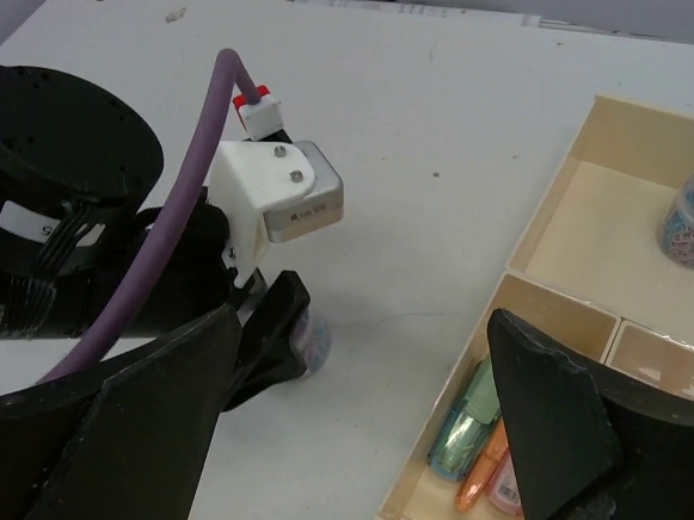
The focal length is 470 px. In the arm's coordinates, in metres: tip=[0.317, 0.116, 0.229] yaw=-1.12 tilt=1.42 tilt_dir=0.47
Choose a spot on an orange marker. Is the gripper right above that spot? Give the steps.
Orange marker: at (497, 445)
Spot straight below the gripper: (428, 440)
Gap right in the picture ≈ 0.046 m
Gap up in the picture ≈ -0.009 m
Picture right, in the arm's axes = (cos(yaw), sin(yaw)) = (cos(-1.12), sin(-1.12)) = (0.436, -0.900)
Picture up, in the arm's axes = (-sin(yaw), cos(yaw)) = (0.900, 0.436)
Move = gap right × picture right + gap up × picture up = 0.046 × (0.436, -0.900) + (-0.009) × (0.900, 0.436) = (0.012, -0.045) m
Goal = tip + move = (0.317, 0.116) + (0.012, -0.045) = (0.329, 0.071) m
Length of the move = √(0.012² + (-0.045)²) = 0.047 m
Lined up (within 0.02 m)? 0.047 ≥ 0.02, so no
